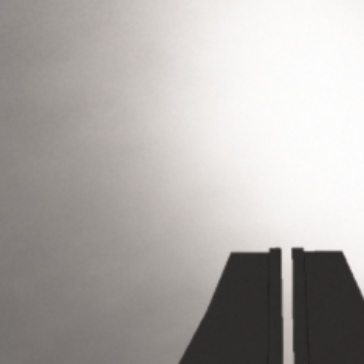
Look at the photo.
Is it the case that the point at (x=263, y=100) is closer to the camera than the point at (x=129, y=276)? Answer: Yes.
What is the depth value of the point at (x=324, y=37) in metres? Answer: Approx. 0.216 metres.
For this image, is the camera closer to the point at (x=64, y=228) or not, when compared with the point at (x=237, y=50)? Answer: No.
